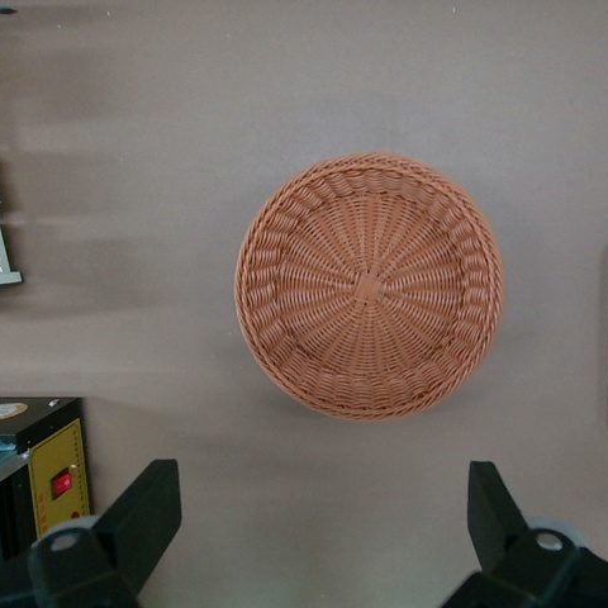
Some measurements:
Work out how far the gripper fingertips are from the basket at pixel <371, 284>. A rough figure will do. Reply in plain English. Measured at the fingertips, my distance to the basket at pixel <371, 284> is 42 centimetres.
